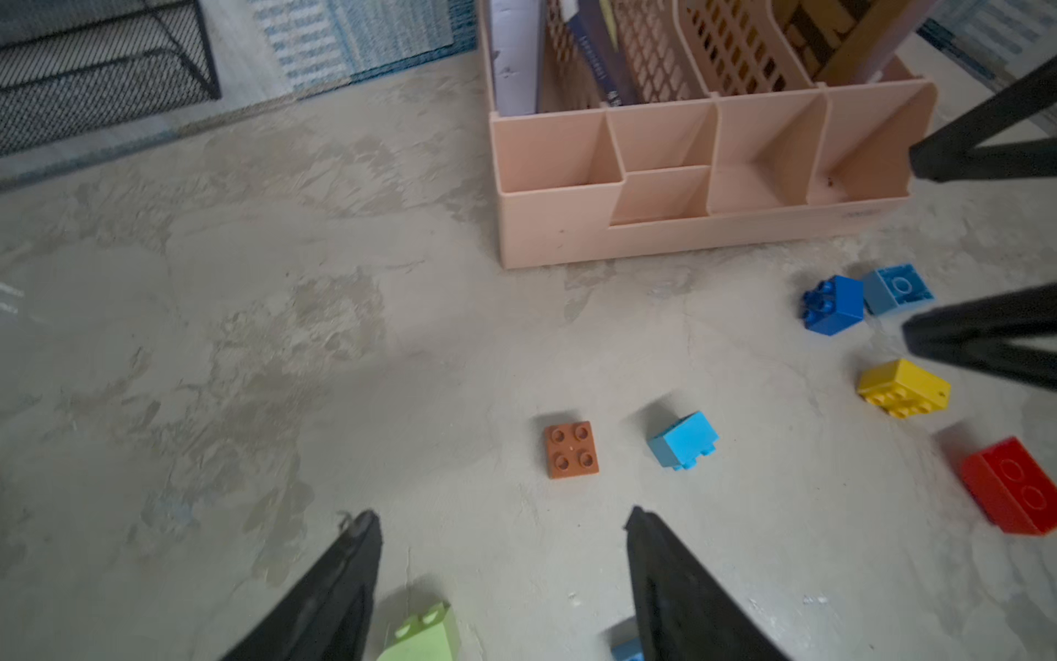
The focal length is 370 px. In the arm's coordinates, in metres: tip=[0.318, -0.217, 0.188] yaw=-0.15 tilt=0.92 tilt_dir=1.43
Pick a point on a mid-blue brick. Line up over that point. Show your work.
Mid-blue brick: pixel (899, 290)
Spot straight below the gripper: (515, 519)
Error right in the image ≈ 0.299 m
Error up in the image ≈ 0.147 m
Image right, in the arm's axes = (cos(yaw), sin(yaw)) = (cos(-0.15), sin(-0.15)) = (0.989, -0.149)
Image up, in the arm's axes = (-sin(yaw), cos(yaw)) = (0.149, 0.989)
Move = error right × image right + error up × image up = 0.299 × (0.989, -0.149) + 0.147 × (0.149, 0.989) = (0.318, 0.101) m
Target = tip + move = (0.318, -0.217) + (0.318, 0.101) = (0.636, -0.116) m
Distance to move = √(0.318² + 0.101²) = 0.334 m
Already lined up (within 0.02 m)? 0.334 ≥ 0.02, so no
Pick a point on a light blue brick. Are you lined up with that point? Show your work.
Light blue brick: pixel (684, 439)
Spot straight below the gripper: (515, 519)
Error right in the image ≈ 0.107 m
Error up in the image ≈ 0.041 m
Image right, in the arm's axes = (cos(yaw), sin(yaw)) = (cos(-0.15), sin(-0.15)) = (0.989, -0.149)
Image up, in the arm's axes = (-sin(yaw), cos(yaw)) = (0.149, 0.989)
Move = error right × image right + error up × image up = 0.107 × (0.989, -0.149) + 0.041 × (0.149, 0.989) = (0.112, 0.025) m
Target = tip + move = (0.318, -0.217) + (0.112, 0.025) = (0.430, -0.192) m
Distance to move = √(0.112² + 0.025²) = 0.115 m
Lined up (within 0.02 m)? 0.115 ≥ 0.02, so no
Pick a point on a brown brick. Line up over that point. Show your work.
Brown brick: pixel (571, 449)
Spot straight below the gripper: (515, 519)
Error right in the image ≈ 0.038 m
Error up in the image ≈ 0.038 m
Image right, in the arm's axes = (cos(yaw), sin(yaw)) = (cos(-0.15), sin(-0.15)) = (0.989, -0.149)
Image up, in the arm's axes = (-sin(yaw), cos(yaw)) = (0.149, 0.989)
Move = error right × image right + error up × image up = 0.038 × (0.989, -0.149) + 0.038 × (0.149, 0.989) = (0.043, 0.032) m
Target = tip + move = (0.318, -0.217) + (0.043, 0.032) = (0.361, -0.185) m
Distance to move = √(0.043² + 0.032²) = 0.054 m
Already lined up (within 0.02 m)? 0.054 ≥ 0.02, so no
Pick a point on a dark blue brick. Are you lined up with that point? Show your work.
Dark blue brick: pixel (831, 303)
Spot straight below the gripper: (515, 519)
Error right in the image ≈ 0.234 m
Error up in the image ≈ 0.131 m
Image right, in the arm's axes = (cos(yaw), sin(yaw)) = (cos(-0.15), sin(-0.15)) = (0.989, -0.149)
Image up, in the arm's axes = (-sin(yaw), cos(yaw)) = (0.149, 0.989)
Move = error right × image right + error up × image up = 0.234 × (0.989, -0.149) + 0.131 × (0.149, 0.989) = (0.251, 0.095) m
Target = tip + move = (0.318, -0.217) + (0.251, 0.095) = (0.569, -0.122) m
Distance to move = √(0.251² + 0.095²) = 0.268 m
Lined up (within 0.02 m)? 0.268 ≥ 0.02, so no
